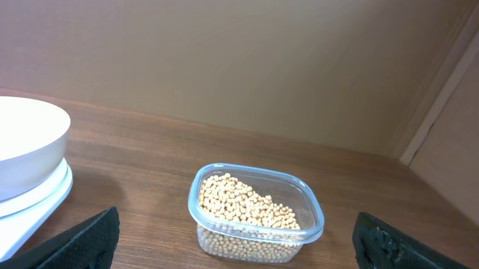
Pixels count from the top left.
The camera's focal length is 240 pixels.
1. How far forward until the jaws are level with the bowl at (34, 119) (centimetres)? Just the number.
23.6
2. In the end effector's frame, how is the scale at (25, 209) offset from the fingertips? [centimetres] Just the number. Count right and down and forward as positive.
(-23.4, 11.5, 13.3)
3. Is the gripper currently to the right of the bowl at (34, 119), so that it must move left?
yep
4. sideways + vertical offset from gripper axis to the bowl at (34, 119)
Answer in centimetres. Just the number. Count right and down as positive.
(-28.2, 4.9)
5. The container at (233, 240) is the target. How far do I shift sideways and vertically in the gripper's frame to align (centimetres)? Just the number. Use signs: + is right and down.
(-0.4, 14.3)
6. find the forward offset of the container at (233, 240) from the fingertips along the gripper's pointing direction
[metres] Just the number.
0.119
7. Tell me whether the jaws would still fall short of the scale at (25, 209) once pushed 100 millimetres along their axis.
yep
